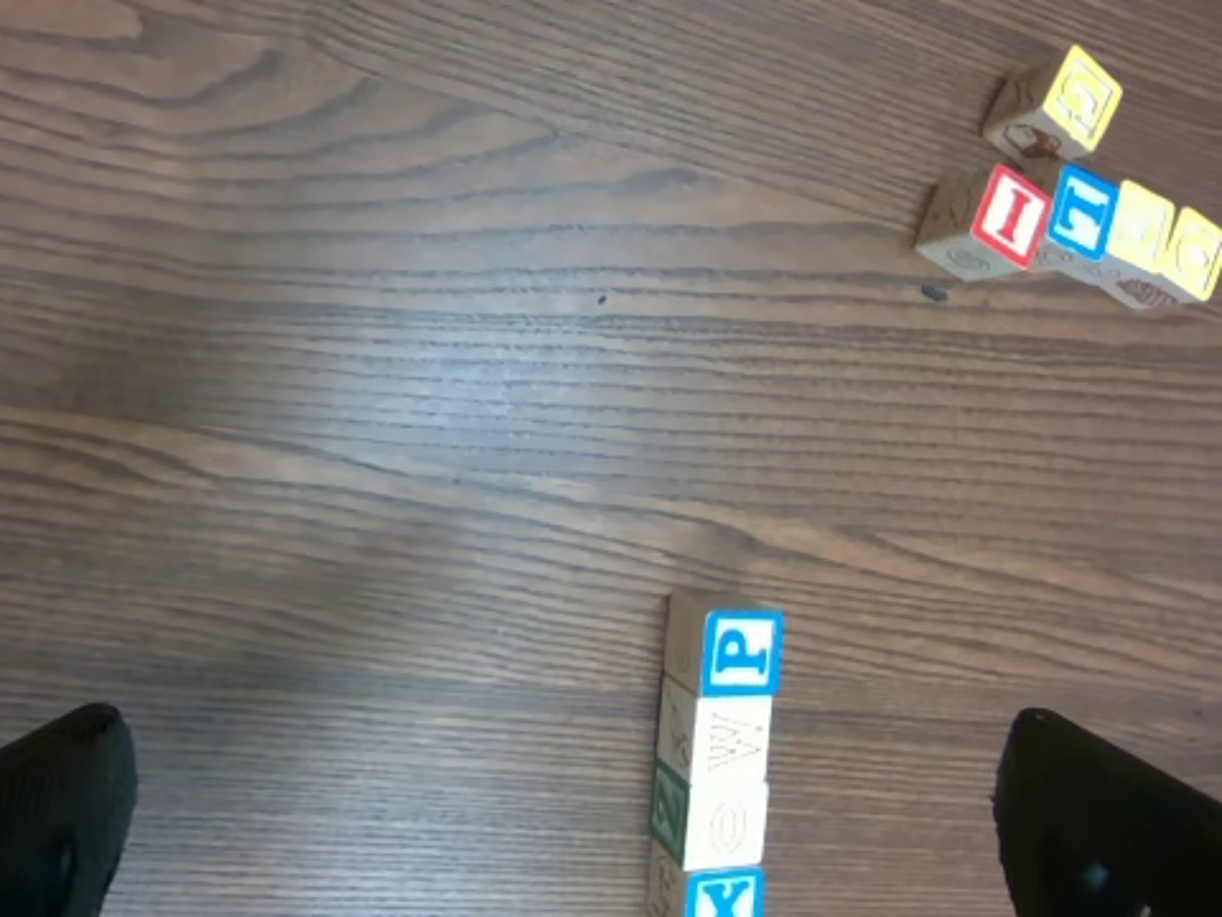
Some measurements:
<question>Before the grasp: does the blue-and-white block at <721, 648> fit within a 8.9 cm grip aperture?</question>
<answer>Yes.</answer>
